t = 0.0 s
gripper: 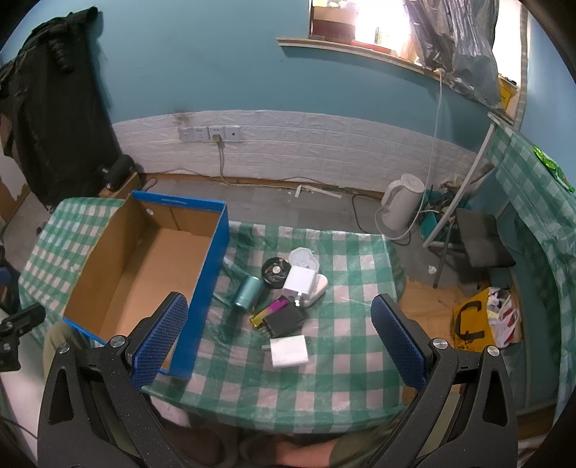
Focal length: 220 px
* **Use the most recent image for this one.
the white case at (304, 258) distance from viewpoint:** 44.8 cm
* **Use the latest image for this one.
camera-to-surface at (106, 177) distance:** 95.1 cm
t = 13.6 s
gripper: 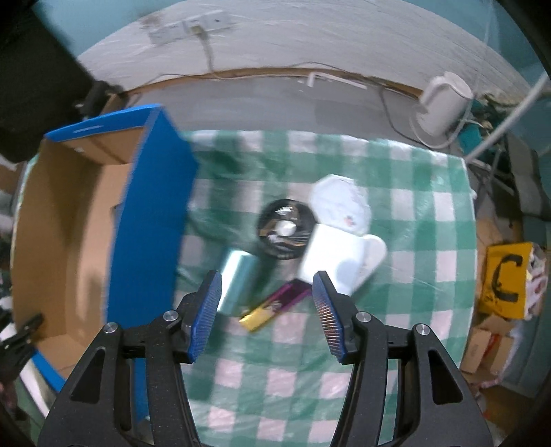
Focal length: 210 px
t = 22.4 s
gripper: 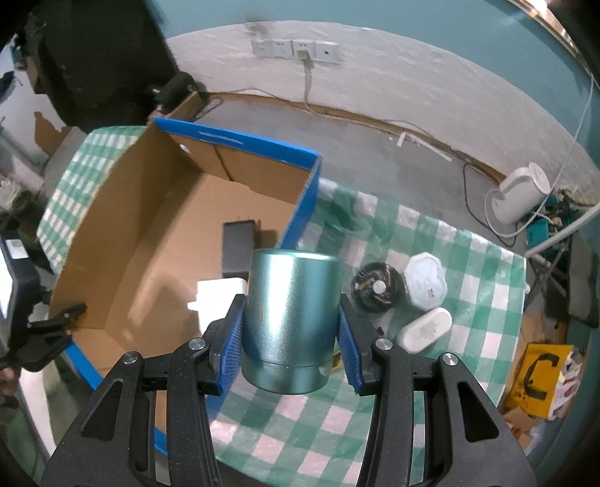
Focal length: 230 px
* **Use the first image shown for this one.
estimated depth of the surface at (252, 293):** 38.9 cm
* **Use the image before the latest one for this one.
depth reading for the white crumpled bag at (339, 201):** 20.2 cm
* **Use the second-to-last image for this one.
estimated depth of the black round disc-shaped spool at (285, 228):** 20.0 cm
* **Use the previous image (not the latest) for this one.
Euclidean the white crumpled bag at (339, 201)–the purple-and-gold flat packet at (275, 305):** 12.3 cm
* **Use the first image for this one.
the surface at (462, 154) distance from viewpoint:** 78.1 cm
